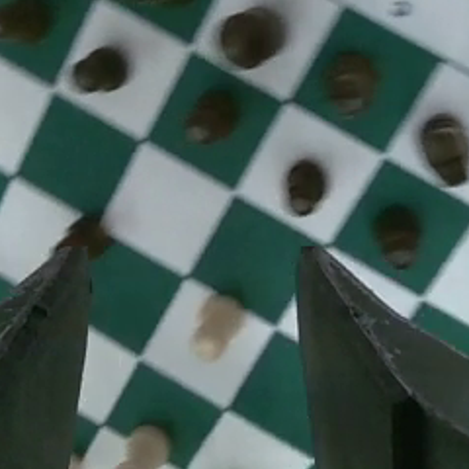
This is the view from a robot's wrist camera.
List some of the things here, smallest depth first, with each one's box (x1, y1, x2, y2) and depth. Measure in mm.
dark brown chess piece: [219, 8, 285, 68]; 210 mm
dark brown chess piece: [324, 51, 379, 117]; 216 mm
dark brown chess piece: [285, 158, 326, 217]; 241 mm
dark brown chess piece: [373, 205, 422, 270]; 242 mm
dark brown chess piece: [184, 88, 238, 145]; 243 mm
dark brown chess piece: [72, 47, 129, 92]; 252 mm

